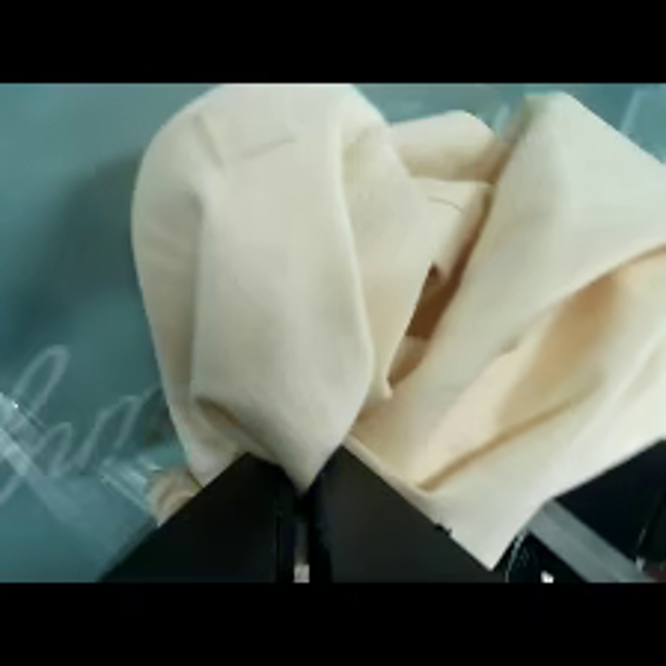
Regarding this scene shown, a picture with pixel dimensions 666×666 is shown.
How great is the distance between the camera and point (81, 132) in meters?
0.151

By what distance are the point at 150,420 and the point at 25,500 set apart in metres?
0.039

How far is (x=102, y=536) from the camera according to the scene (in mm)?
203

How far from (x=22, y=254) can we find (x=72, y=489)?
0.068 m

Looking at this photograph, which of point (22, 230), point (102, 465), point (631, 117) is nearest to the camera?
point (22, 230)

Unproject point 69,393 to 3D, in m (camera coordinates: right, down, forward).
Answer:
(-0.059, 0.012, 0.175)

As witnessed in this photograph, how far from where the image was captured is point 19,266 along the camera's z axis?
15.2cm

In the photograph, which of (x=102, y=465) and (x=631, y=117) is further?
(x=631, y=117)

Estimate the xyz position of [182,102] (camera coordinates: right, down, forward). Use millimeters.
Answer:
(-30, -56, 166)

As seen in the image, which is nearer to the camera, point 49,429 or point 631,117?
point 49,429

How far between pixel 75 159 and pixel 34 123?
0.040 feet

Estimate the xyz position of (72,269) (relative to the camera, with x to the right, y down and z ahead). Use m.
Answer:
(-0.054, -0.017, 0.163)

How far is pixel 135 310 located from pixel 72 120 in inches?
2.02

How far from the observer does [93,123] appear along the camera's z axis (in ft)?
0.498

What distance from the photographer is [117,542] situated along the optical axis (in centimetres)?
20.8

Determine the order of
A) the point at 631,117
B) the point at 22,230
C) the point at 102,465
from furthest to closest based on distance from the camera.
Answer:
the point at 631,117 → the point at 102,465 → the point at 22,230

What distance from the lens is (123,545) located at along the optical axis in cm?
21.0

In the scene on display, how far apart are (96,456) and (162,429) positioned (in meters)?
0.021

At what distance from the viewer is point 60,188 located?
6.00 inches

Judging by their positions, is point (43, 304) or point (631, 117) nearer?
point (43, 304)

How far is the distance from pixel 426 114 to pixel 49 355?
0.152 m

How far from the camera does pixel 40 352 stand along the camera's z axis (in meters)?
0.165

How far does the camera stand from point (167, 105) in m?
0.164
